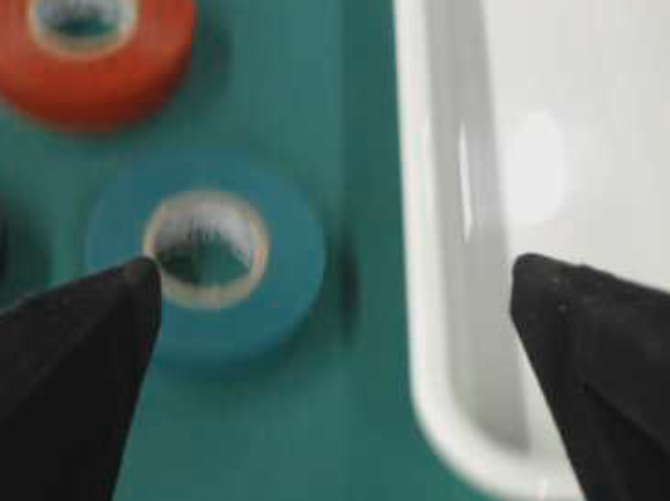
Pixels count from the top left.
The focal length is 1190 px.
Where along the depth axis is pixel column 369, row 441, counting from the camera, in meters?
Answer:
0.344
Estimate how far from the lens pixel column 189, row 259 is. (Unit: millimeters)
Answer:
366
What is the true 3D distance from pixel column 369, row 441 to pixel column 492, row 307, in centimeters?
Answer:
6.0
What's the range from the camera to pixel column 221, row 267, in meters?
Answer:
0.366
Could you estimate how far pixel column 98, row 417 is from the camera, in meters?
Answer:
0.125
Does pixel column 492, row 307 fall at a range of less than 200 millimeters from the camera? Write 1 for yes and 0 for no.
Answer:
0
